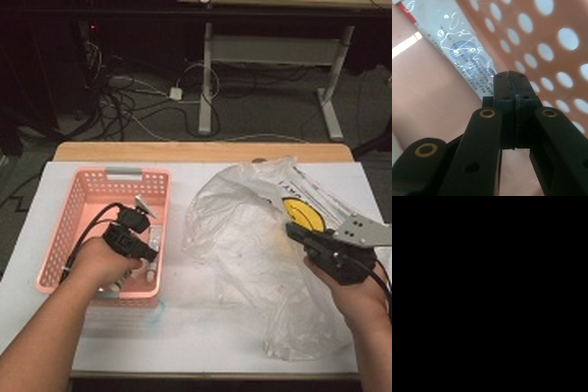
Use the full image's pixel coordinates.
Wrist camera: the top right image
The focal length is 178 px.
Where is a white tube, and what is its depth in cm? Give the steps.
Pixel: (460, 53)
Opposite edges: (441, 50), (473, 30)
Size in pixels = √((473 - 441)² + (50 - 30)²) = 38 px
Physical size ≈ 2.3 cm
Depth = focal length · physical size / size in pixels = 178 · 2.3 / 38 = 10.8 cm
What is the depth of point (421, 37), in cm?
11.3
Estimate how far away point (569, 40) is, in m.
0.062
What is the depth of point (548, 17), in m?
0.063
